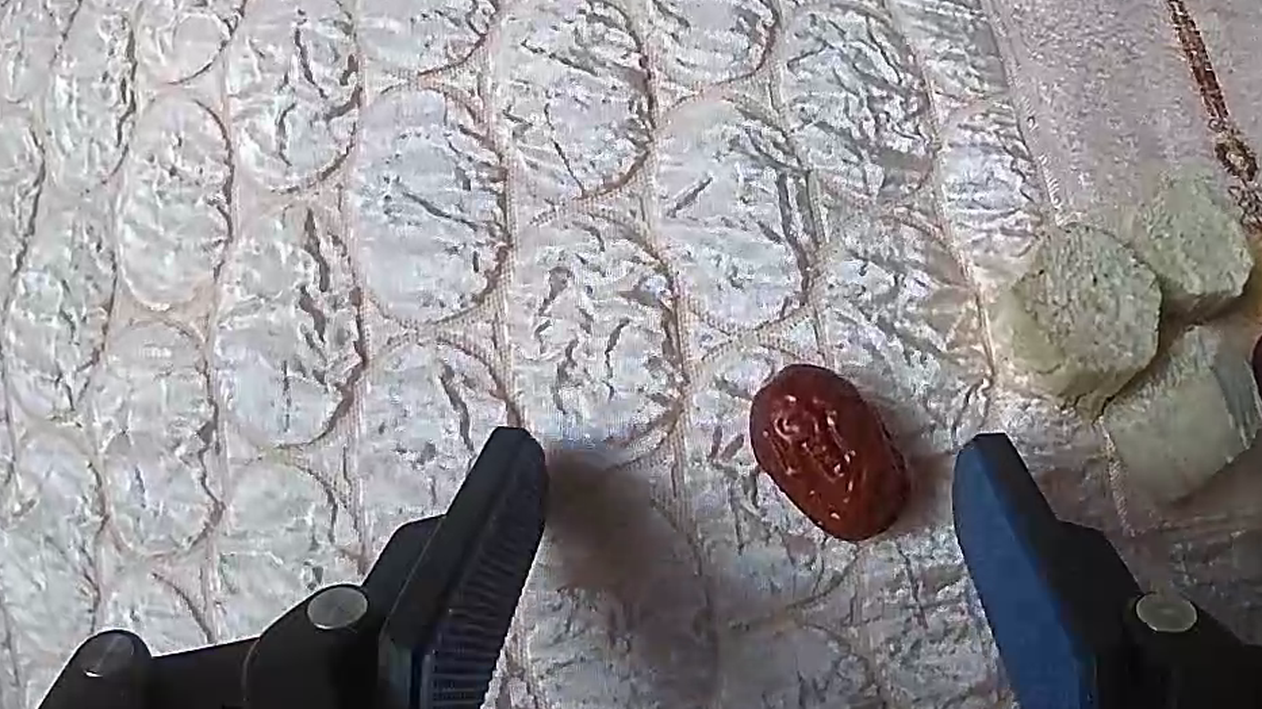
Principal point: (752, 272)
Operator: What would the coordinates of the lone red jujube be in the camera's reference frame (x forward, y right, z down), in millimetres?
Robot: (118, 12, 32)
